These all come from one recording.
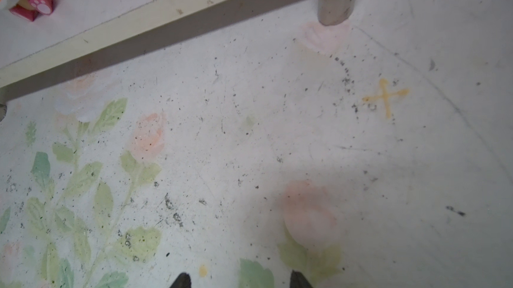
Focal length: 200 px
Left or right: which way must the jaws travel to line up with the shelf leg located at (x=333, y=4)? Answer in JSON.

{"value": "right"}

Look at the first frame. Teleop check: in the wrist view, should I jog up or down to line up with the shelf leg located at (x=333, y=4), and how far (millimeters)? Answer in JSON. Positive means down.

{"down_mm": -122}

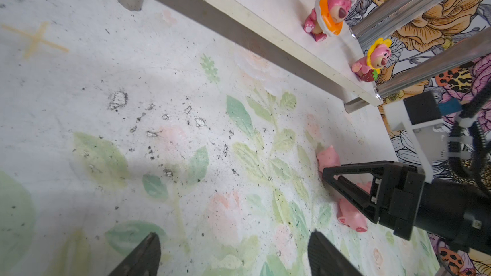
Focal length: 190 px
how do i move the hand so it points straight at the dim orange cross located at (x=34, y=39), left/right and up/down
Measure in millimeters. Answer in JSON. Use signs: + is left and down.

{"left_mm": 134, "down_mm": -83}

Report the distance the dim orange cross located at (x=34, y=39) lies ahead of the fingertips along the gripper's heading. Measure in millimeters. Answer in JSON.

{"value_mm": 84}

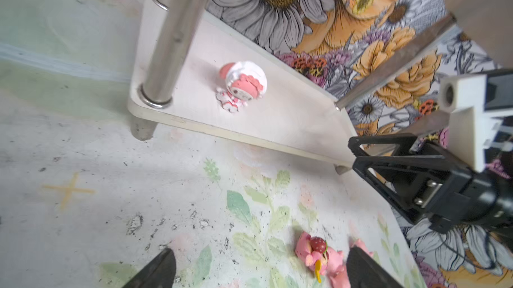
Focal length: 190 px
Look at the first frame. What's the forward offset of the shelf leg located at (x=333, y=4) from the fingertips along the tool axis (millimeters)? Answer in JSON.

{"value_mm": 113}

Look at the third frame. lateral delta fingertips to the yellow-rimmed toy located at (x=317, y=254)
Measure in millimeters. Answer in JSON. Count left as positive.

{"left_mm": -80}

